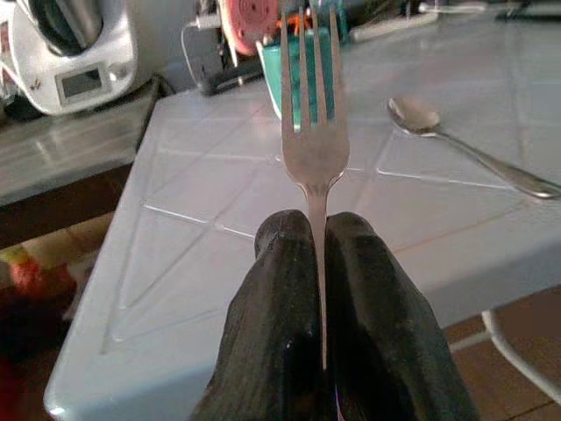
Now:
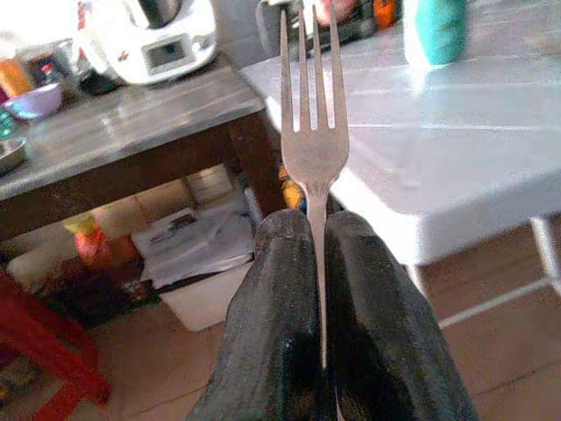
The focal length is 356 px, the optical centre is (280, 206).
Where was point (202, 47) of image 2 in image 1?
[119, 77]
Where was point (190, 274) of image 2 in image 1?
hidden
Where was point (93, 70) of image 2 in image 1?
[18, 95]
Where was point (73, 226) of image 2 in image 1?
[6, 257]
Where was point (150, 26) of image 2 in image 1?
[64, 53]
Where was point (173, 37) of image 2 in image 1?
[88, 65]
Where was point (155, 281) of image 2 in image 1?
hidden
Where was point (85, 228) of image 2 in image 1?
[18, 259]
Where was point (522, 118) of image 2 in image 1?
hidden
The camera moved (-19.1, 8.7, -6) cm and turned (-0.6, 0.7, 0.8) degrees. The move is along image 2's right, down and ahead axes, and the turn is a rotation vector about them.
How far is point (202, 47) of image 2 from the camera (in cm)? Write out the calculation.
Same point in image 1: (119, 77)
Lens distortion: small
Without the rotation = (119, 77) rotated by (0.6, -0.7, -0.8) degrees = (111, 74)
Parallax in x = 111 − 202 = -91 px
Pixels from centre = 111 − 280 = -169 px
Depth = (focal length × move right − pixels from centre × move ahead) ÷ parallax = (356 × (-19.1) − (-169) × (-6)) ÷ (-91) = (-6799.6 − 1014) ÷ (-91) = -7813.6 ÷ (-91) = 85.9 cm
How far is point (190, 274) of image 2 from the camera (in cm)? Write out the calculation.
Same point in image 1: hidden, so can't triangulate
Depth ≈ 99.5 cm
